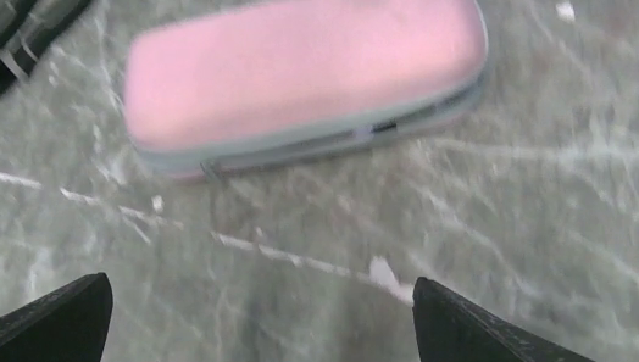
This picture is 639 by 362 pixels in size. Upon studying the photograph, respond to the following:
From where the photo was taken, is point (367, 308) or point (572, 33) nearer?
point (367, 308)

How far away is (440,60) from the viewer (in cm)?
23.7

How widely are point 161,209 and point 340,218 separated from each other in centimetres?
9.8

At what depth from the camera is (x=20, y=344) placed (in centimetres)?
9.3

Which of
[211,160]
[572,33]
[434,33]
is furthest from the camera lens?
[572,33]

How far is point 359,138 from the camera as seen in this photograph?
10.48 inches

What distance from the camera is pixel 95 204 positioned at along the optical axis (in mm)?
289

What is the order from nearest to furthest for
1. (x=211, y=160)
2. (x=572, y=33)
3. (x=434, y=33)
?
(x=434, y=33) → (x=211, y=160) → (x=572, y=33)

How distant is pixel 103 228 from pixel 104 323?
156mm

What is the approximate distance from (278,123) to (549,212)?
0.440ft

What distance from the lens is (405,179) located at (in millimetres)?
272

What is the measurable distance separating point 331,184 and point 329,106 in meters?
0.05

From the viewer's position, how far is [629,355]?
22.5 centimetres

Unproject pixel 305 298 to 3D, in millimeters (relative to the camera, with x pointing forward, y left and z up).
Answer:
(252, 7, -57)

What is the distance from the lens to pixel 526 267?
0.25m

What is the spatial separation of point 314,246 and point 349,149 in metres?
0.06

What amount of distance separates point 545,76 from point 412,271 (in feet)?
0.41

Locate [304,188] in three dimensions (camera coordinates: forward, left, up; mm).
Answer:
(277, 8, -4)

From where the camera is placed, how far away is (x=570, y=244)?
24.8 cm

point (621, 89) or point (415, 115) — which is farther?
point (621, 89)

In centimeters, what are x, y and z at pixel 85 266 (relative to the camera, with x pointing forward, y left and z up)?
(27.4, 12.7, -4.6)

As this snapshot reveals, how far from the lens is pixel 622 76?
0.920 feet
